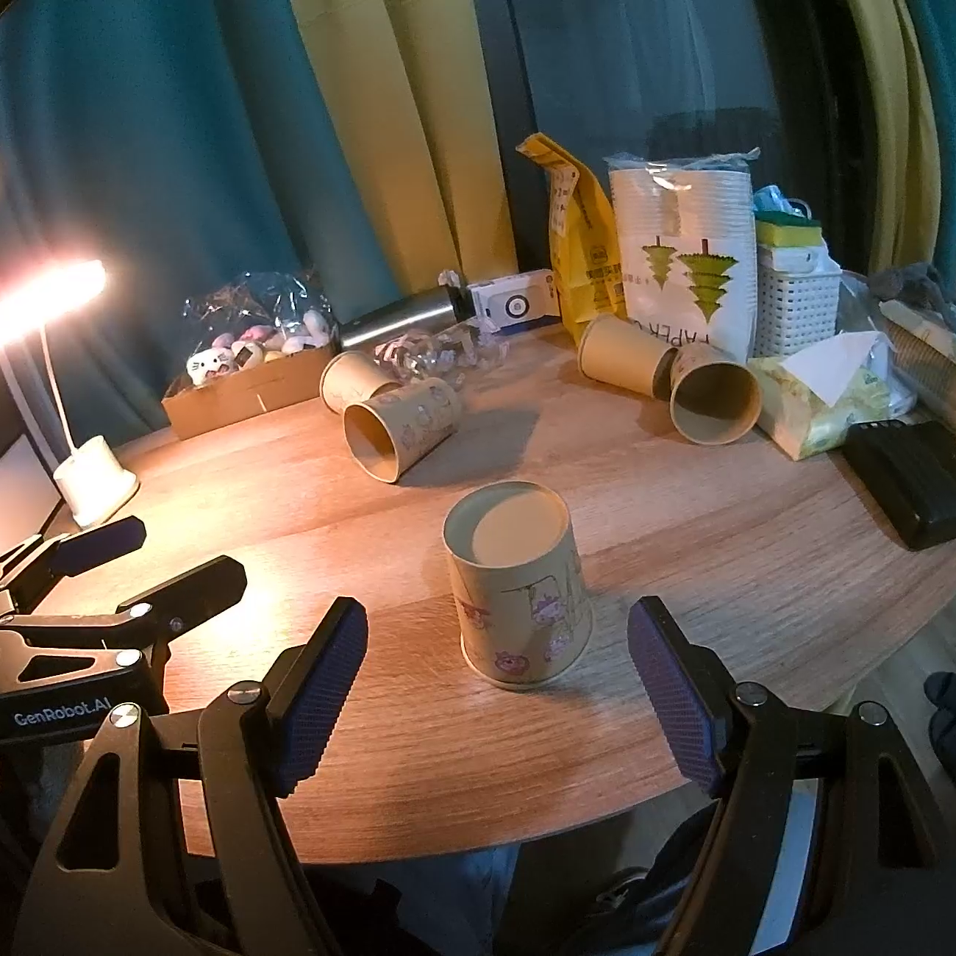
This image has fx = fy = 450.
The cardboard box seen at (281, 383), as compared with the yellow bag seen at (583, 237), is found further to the left in the image.
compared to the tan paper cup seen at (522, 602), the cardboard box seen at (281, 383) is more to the left in this shot.
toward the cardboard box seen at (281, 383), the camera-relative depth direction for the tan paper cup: farther
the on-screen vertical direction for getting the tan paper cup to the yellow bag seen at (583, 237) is up
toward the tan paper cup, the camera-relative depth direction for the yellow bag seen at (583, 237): closer
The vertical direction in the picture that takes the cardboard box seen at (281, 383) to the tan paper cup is down.
